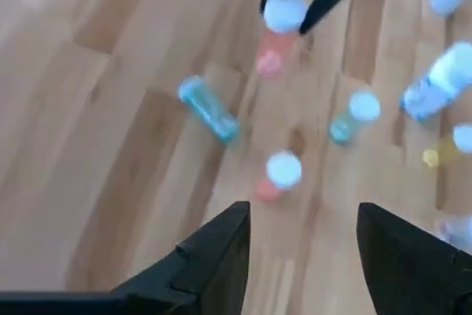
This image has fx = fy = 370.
To make the white-capped vial @ (362, 113) bump the white bottle @ (456, 71) by a sideways shove, should the shove go rightward or leftward, as the camera sees it?
A: rightward
B: leftward
Answer:
A
To keep the white bottle @ (456, 71) in view, which half of the photo should you cover, the left or right?
A: right
B: left
Answer:
B
Would a person facing the camera need to reach to their left to get the white-capped vial @ (362, 113)?
A: no
B: yes
Answer:
B
